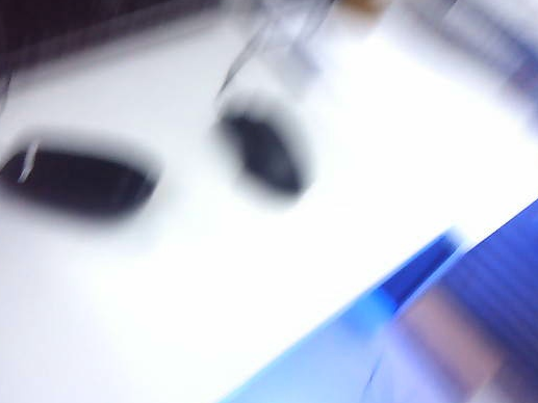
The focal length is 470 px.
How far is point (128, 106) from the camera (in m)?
0.43
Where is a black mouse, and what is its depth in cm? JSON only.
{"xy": [267, 158], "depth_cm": 40.4}
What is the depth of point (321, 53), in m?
0.57
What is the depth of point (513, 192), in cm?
52.8
